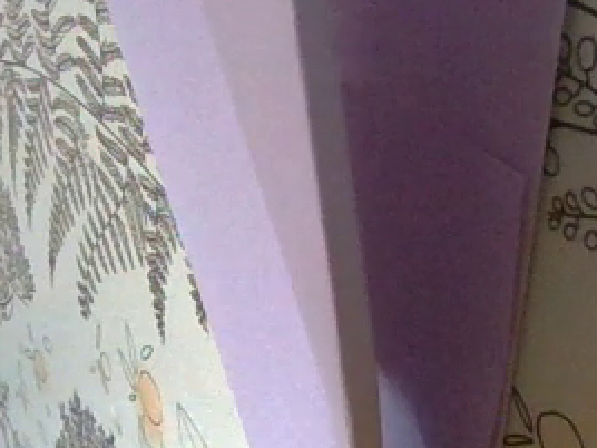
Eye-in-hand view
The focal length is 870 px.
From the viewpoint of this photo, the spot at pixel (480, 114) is 8 cm away.
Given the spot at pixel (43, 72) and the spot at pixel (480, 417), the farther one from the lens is the spot at pixel (43, 72).
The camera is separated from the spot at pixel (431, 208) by 8 cm.
